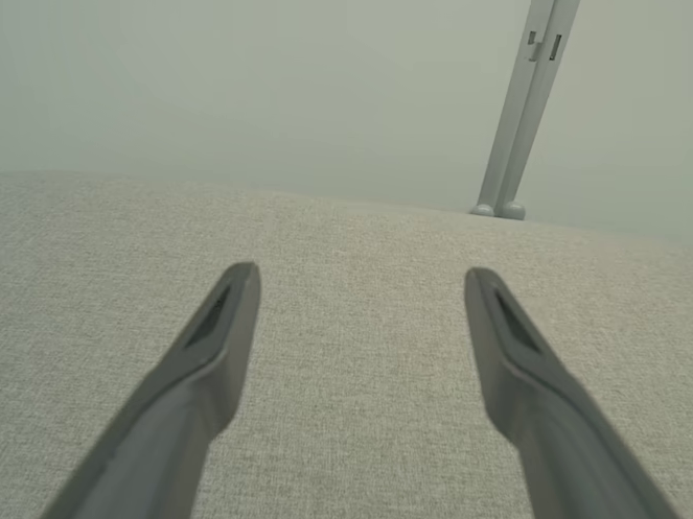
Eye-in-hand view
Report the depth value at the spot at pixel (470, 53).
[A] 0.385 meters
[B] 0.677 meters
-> B
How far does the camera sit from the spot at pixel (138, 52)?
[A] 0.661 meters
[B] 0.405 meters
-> A
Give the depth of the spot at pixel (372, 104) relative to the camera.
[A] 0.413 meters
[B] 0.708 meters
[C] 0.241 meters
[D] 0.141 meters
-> B
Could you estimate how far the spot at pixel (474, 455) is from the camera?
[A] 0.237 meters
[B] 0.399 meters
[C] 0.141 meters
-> A
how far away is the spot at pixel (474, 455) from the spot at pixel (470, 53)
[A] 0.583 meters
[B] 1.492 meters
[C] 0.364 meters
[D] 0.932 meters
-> A
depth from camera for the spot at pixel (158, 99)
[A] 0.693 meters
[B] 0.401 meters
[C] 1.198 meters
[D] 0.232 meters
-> A
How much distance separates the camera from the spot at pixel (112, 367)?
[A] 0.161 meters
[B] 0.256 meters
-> B
